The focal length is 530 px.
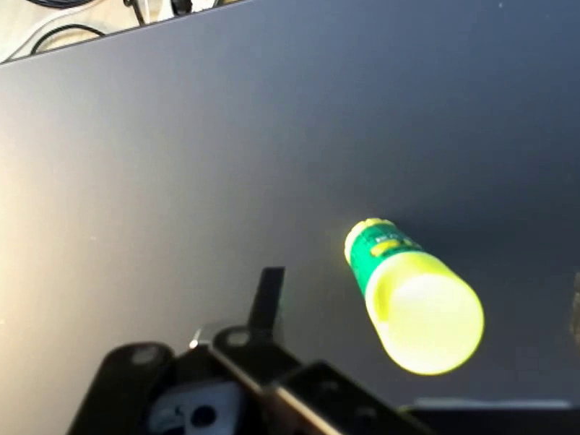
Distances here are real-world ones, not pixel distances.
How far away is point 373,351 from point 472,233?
0.079m

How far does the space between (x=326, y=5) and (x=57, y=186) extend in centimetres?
14.9

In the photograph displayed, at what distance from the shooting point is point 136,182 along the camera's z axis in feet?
0.838

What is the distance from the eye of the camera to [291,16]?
0.239 meters

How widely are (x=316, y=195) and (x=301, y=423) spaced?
176mm

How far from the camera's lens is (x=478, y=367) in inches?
10.72

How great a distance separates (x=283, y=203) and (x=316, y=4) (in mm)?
92

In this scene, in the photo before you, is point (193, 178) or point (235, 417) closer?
point (235, 417)

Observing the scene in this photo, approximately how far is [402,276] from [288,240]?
0.107 m

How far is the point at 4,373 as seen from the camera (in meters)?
0.275

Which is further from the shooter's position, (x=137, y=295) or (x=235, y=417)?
(x=137, y=295)

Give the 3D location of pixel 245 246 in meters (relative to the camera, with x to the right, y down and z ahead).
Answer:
(-0.022, 0.014, 0.262)

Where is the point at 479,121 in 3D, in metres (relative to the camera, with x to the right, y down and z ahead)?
(0.092, -0.046, 0.251)

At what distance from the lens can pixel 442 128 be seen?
0.251 metres

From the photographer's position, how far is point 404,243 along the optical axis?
0.642 ft

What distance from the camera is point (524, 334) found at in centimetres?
26.9

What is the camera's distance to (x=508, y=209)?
0.258 metres

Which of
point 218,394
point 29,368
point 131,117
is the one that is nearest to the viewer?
point 218,394

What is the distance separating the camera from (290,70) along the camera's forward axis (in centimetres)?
24.4

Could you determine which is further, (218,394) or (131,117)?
(131,117)

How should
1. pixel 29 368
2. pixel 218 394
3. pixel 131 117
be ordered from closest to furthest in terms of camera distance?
pixel 218 394 < pixel 131 117 < pixel 29 368

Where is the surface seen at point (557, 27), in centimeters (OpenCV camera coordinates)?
(12.6, -9.0, 24.2)

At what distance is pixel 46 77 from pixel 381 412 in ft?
0.711
